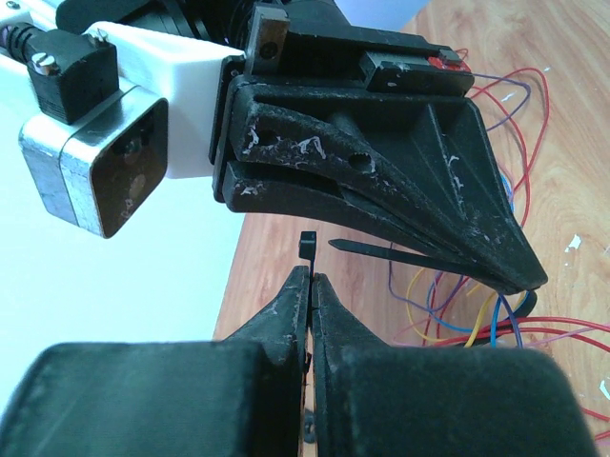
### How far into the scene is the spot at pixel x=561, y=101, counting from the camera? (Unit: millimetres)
Around 273 mm

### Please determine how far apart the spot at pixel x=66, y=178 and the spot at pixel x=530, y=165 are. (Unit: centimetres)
Around 28.3 cm

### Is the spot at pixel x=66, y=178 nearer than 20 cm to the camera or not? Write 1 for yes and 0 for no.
1

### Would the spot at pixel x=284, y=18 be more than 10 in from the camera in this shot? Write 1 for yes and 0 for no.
0

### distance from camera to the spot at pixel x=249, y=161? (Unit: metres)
Around 0.122 m

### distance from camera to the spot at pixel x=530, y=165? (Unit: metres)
Around 0.268 m

